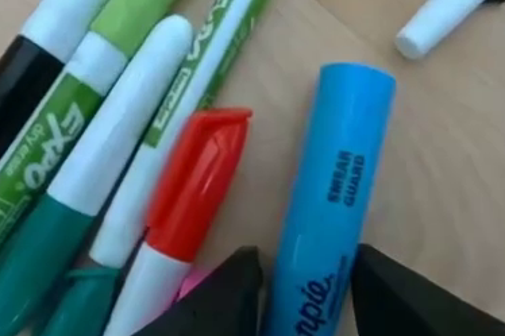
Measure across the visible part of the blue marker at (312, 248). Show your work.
True size ≈ 1.6 cm
Edge pixels: (281, 241), (353, 258)
Size in pixels = √((353 - 281)² + (258 - 241)²) = 74 px
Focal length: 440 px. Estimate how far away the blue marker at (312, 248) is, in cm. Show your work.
Distance = focal length × true size / size in pixels = 440 × 1.6 / 74 = 9.5 cm
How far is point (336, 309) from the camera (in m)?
0.095
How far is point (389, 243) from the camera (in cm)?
10.6
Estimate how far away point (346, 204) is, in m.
0.093
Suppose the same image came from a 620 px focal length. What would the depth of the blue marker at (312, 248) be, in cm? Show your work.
Distance = focal length × true size / size in pixels = 620 × 1.6 / 74 = 13.4 cm
